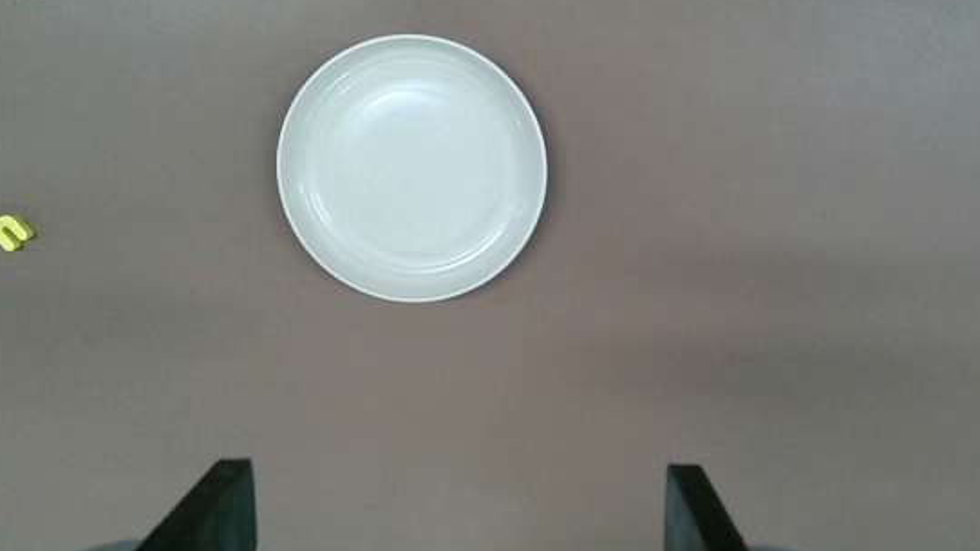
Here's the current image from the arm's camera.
Operator: Is the closest approach of the TCP's axis to the beige plate at pixel (413, 168) within 51 mm?
A) No
B) Yes
Robot: A)
Operator: How far forward, along the gripper's axis, is the beige plate at pixel (413, 168) from the tips of the jaws?
A) 95 mm
B) 761 mm
C) 381 mm
D) 190 mm
Robot: C)
